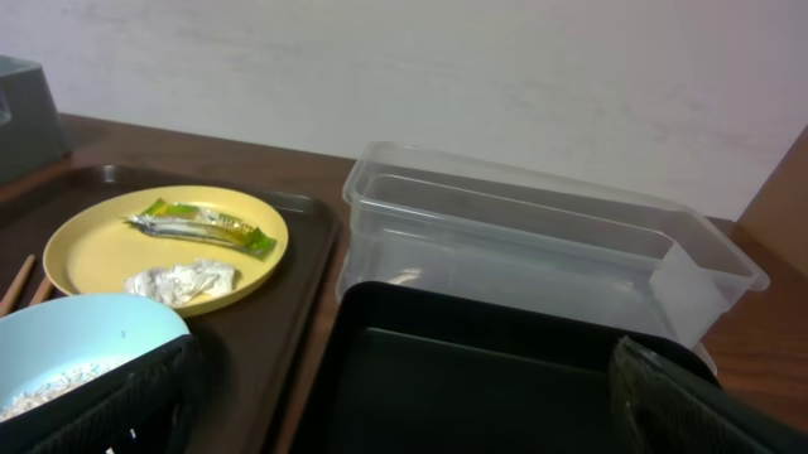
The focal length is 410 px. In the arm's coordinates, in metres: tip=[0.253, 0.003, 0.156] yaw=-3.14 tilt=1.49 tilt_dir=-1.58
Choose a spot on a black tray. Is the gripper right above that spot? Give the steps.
Black tray: pixel (456, 373)
Going straight down, the gripper lands: below the image
Error right in the image ≈ 0.059 m
Error up in the image ≈ 0.144 m
Image right, in the arm's axes = (cos(yaw), sin(yaw)) = (cos(-3.14), sin(-3.14)) = (-1.000, -0.002)
Image up, in the arm's axes = (-sin(yaw), cos(yaw)) = (0.002, -1.000)
Move = error right × image right + error up × image up = 0.059 × (-1.000, -0.002) + 0.144 × (0.002, -1.000) = (-0.059, -0.144) m
Goal = tip + move = (0.253, 0.003) + (-0.059, -0.144) = (0.194, -0.141) m
Distance to move = √((-0.059)² + (-0.144)²) = 0.156 m
Lined up (within 0.02 m)? 0.156 ≥ 0.02, so no
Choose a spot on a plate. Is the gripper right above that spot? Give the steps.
Plate: pixel (99, 251)
Going straight down, the gripper lands: below the image
Error right in the image ≈ -0.241 m
Error up in the image ≈ 0.218 m
Image right, in the arm's axes = (cos(yaw), sin(yaw)) = (cos(-3.14), sin(-3.14)) = (-1.000, -0.002)
Image up, in the arm's axes = (-sin(yaw), cos(yaw)) = (0.002, -1.000)
Move = error right × image right + error up × image up = -0.241 × (-1.000, -0.002) + 0.218 × (0.002, -1.000) = (0.241, -0.218) m
Goal = tip + move = (0.253, 0.003) + (0.241, -0.218) = (0.494, -0.215) m
Distance to move = √(0.241² + (-0.218)²) = 0.325 m
Lined up (within 0.02 m)? 0.325 ≥ 0.02, so no
